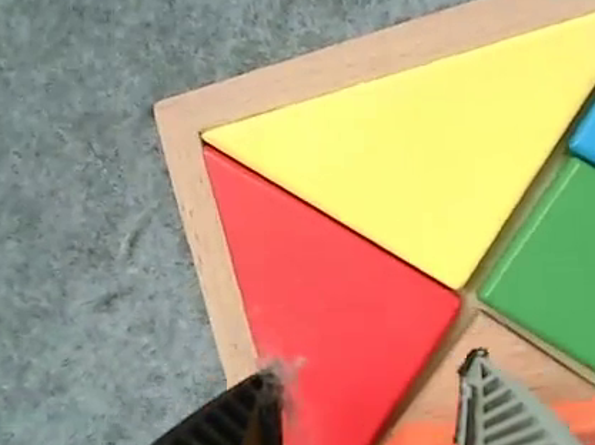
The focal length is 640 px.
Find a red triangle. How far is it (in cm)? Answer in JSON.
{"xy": [333, 305], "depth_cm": 14.7}
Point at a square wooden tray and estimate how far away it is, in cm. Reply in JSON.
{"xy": [183, 177], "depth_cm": 15.0}
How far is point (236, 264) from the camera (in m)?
0.15
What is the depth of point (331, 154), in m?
0.14
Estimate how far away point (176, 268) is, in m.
0.16
